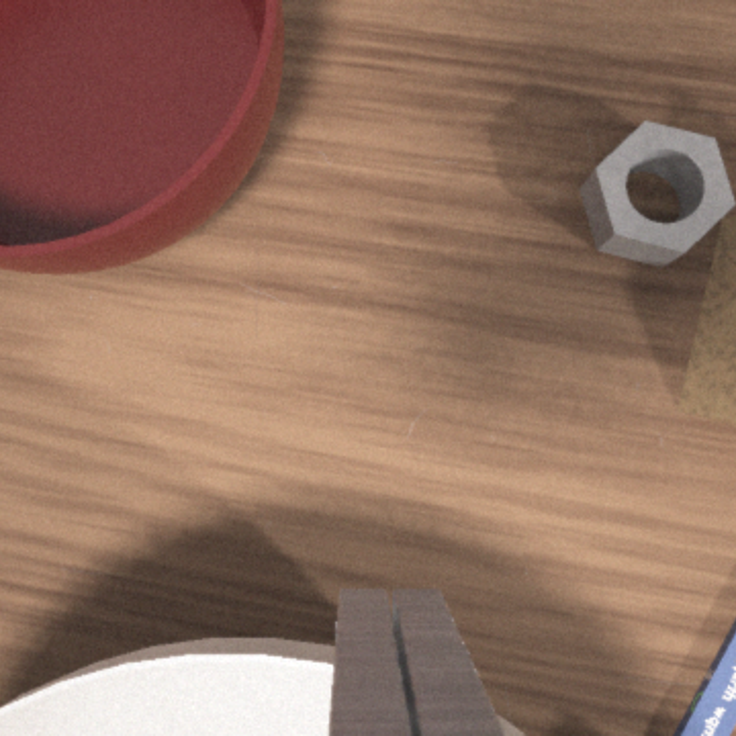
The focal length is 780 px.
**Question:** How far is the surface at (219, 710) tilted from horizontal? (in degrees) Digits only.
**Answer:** 37

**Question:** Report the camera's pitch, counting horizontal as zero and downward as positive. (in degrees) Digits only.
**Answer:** 84

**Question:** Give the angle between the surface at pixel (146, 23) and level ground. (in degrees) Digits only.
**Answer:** 0

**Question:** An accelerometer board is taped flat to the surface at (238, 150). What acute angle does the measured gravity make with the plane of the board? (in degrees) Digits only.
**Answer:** 3

